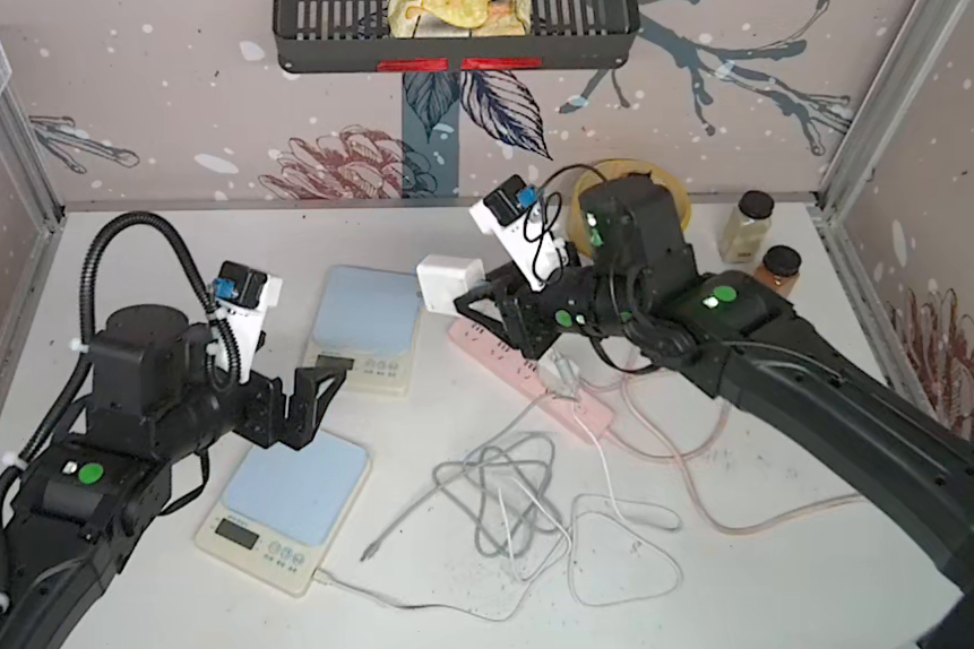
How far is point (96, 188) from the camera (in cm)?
125.3
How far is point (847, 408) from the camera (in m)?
0.506
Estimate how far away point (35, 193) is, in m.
1.225
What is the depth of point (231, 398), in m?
0.657
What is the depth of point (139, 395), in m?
0.560
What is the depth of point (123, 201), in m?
1.273
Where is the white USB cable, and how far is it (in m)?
(516, 614), 0.853 m
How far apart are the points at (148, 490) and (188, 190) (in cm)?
77.8
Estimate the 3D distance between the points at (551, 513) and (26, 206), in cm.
87.5
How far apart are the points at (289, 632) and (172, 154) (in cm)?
70.0
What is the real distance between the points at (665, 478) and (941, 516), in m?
0.503
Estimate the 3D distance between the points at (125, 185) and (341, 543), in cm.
65.7
